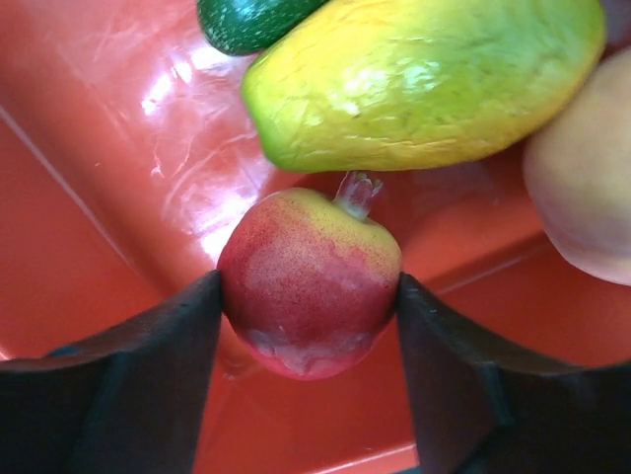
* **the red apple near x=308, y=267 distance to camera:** 0.121 m
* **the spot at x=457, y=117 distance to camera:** 0.104 m
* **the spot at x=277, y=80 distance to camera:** 0.115 m
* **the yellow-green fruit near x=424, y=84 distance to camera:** 0.100 m
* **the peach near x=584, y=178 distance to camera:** 0.112 m
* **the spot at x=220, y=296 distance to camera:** 0.136 m
